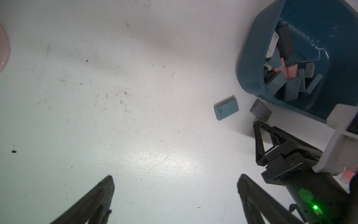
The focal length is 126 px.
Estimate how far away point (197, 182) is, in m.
0.261
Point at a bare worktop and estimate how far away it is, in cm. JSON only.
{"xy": [135, 78], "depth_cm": 19.9}
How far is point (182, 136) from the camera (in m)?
0.235
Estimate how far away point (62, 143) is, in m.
0.191
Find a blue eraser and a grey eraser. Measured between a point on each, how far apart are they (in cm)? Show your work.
Blue eraser: pixel (225, 108), depth ≈ 23.5 cm
Grey eraser: pixel (260, 112), depth ≈ 25.9 cm
Difference in the image plane ≈ 8.1 cm
Depth difference = 25.9 - 23.5 = 2.4 cm
Total distance = √(difference in the image plane² + depth difference²) = √(8.1² + 2.4²) = 8.4 cm
